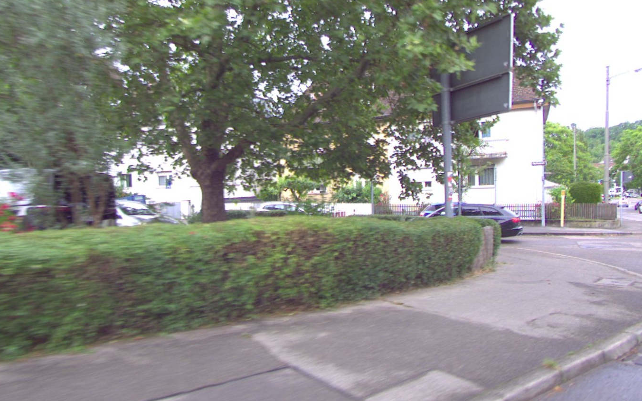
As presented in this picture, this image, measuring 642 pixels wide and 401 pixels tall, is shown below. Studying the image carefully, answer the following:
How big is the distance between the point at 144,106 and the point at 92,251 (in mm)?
4920

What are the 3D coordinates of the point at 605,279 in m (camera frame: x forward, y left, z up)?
(9.80, -5.47, -1.47)

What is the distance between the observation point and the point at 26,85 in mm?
5062

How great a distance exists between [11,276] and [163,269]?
4.28 ft

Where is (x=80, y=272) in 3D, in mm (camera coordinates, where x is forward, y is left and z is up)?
(3967, 2134, -611)

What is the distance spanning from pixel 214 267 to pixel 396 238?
2.95 metres

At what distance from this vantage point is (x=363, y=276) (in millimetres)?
6460

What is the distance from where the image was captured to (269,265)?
5.25m

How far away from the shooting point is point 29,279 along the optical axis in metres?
3.72

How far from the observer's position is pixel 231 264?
5046 mm

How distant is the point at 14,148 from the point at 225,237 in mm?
3145

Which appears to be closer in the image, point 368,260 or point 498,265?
point 368,260

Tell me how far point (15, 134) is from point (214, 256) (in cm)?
314

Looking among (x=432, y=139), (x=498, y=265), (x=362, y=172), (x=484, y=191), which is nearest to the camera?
(x=498, y=265)

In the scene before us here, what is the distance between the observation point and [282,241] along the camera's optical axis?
547cm

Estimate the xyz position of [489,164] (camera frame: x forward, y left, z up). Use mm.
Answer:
(30072, -10129, 2095)

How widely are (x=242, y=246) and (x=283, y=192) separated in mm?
30373

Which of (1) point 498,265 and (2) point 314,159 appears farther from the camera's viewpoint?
(2) point 314,159

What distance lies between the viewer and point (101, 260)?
161 inches

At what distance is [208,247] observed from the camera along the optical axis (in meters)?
4.73

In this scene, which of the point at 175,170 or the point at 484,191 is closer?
the point at 175,170

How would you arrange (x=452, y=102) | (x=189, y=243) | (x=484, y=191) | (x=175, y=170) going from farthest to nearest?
(x=484, y=191), (x=175, y=170), (x=452, y=102), (x=189, y=243)

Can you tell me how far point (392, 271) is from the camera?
724 cm
